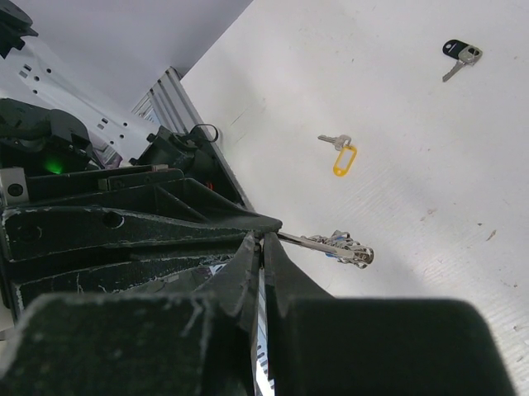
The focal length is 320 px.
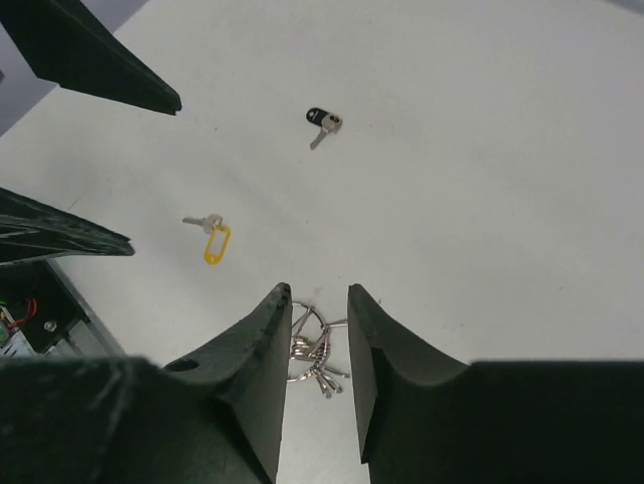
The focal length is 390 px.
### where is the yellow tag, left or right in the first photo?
right

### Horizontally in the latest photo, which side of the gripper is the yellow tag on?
left

